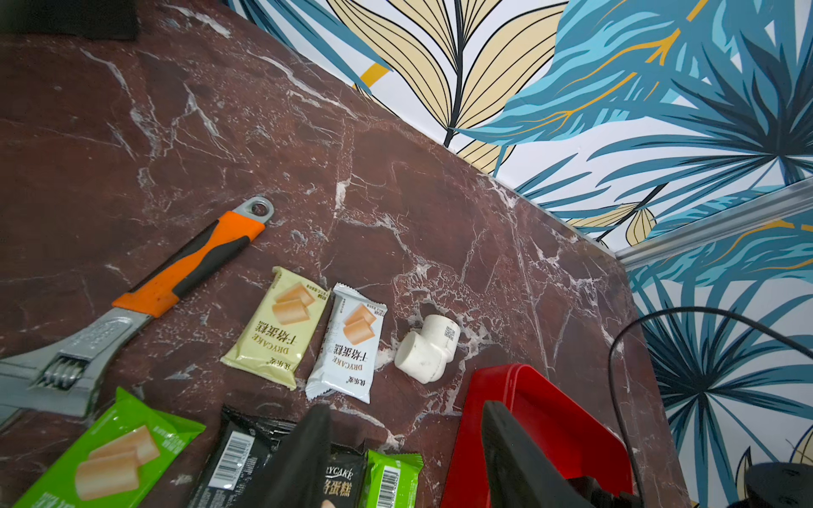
The camera is separated from the red storage box at x=582, y=448 by 35.0 cm.
For the fingertips to be even with the green packet at x=391, y=480, the arm must advance 5.9 cm.
Looking down the gripper's axis, the fingertips are behind the black cookie packet at x=252, y=436 by 5.3 cm.
Lining the jaws up with the green packet at x=391, y=480 requires a translation of 1.1 cm to the left and 15.8 cm down.
In the left-right direction, the black cookie packet at x=252, y=436 is displaced from the claw by 10.0 cm to the left.
I need to move sideways to line up with the red storage box at x=582, y=448, and the move is 21.8 cm to the right.
